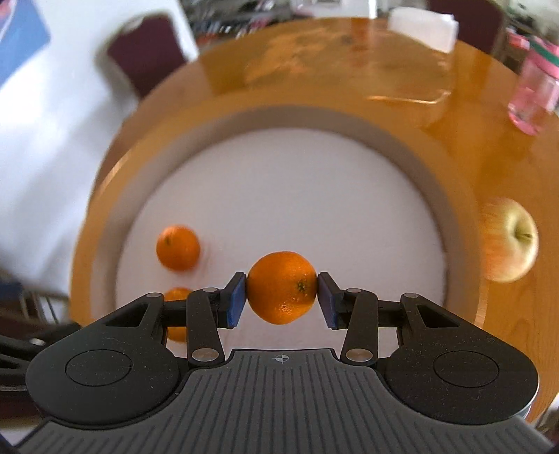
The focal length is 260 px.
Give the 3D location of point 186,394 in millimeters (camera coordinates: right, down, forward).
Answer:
(-21, 36, 43)

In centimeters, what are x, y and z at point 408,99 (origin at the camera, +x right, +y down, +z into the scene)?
(17.2, -17.3, 30.9)

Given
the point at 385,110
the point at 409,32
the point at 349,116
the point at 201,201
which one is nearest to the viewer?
the point at 385,110

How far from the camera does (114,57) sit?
870 mm

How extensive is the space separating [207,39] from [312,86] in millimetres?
3425

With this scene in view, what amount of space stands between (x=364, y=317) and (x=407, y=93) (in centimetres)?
35.8

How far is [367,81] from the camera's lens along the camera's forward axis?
342 millimetres

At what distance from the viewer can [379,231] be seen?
9.92 inches

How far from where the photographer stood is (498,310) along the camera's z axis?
20.1 cm

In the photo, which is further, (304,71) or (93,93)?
(93,93)

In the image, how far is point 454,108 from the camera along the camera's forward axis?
35.4 centimetres

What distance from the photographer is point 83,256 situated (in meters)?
0.206

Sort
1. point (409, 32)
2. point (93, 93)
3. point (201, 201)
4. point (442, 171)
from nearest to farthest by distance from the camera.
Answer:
point (442, 171) → point (201, 201) → point (409, 32) → point (93, 93)

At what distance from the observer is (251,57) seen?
543 mm

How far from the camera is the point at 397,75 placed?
343mm

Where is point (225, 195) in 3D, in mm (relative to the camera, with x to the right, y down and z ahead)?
(-73, -33, 308)

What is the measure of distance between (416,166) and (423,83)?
191 mm

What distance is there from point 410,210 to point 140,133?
516mm

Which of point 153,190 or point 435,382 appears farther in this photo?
point 153,190

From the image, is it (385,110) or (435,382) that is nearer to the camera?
(435,382)

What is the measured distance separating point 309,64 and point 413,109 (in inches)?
7.70

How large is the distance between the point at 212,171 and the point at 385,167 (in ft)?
0.713

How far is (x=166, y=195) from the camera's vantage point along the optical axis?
0.317 metres
